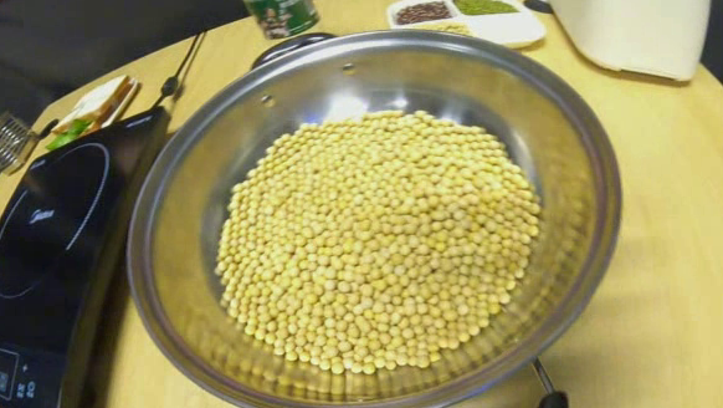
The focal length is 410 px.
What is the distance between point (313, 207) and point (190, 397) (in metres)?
0.155

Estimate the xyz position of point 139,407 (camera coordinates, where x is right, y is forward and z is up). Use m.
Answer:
(-0.145, 0.198, -0.148)

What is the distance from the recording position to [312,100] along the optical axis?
0.885 feet

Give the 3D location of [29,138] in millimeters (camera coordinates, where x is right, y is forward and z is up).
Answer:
(-578, 516, 160)

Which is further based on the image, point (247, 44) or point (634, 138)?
point (247, 44)

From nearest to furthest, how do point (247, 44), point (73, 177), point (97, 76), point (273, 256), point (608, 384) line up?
point (608, 384) < point (273, 256) < point (73, 177) < point (247, 44) < point (97, 76)

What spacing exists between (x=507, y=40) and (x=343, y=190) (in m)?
0.248

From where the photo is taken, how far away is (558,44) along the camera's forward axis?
1.091 feet

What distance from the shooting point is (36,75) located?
0.666 meters

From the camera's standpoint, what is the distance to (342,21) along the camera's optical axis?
1.550 feet

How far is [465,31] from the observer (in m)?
0.354

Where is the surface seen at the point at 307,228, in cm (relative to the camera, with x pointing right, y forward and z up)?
(-3.1, 22.9, -1.6)

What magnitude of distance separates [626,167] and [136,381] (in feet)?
1.223

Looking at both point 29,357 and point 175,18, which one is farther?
point 175,18

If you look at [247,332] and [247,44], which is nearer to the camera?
[247,332]

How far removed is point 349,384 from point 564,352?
0.358ft

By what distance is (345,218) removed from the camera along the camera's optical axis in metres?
0.227

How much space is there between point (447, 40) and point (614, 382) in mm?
233

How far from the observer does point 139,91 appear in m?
0.507

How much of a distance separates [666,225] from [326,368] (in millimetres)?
222

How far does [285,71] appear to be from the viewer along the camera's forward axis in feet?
0.834

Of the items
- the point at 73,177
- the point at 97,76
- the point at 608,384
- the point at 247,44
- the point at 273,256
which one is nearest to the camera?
the point at 608,384

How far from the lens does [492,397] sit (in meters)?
0.164
